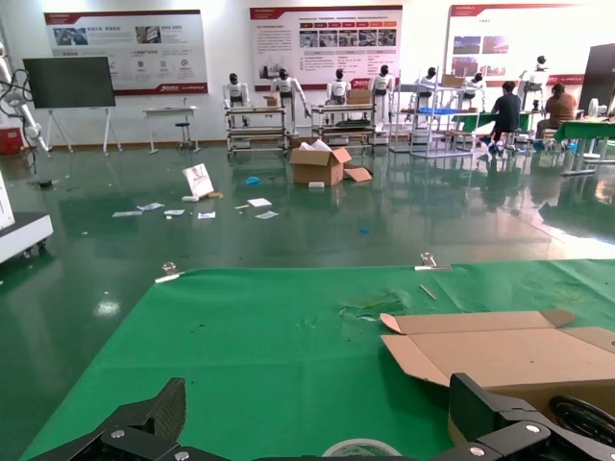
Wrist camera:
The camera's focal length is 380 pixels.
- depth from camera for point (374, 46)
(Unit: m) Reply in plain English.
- Relative to the camera, point (374, 46) sits at a depth of 5.634m.
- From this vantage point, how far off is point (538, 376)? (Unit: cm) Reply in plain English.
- The distance between the lens and point (538, 376) is 42.5cm.
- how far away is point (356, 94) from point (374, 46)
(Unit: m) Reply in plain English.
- The real-world distance between point (374, 46) and point (356, 94) is approximately 0.883m.
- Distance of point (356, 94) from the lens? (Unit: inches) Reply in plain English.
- From the viewpoint of this photo, point (356, 94) is 213.4in away.
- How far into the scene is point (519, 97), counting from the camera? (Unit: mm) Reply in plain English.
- In camera coordinates, point (519, 97) has a depth of 5303mm.
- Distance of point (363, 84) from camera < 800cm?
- yes
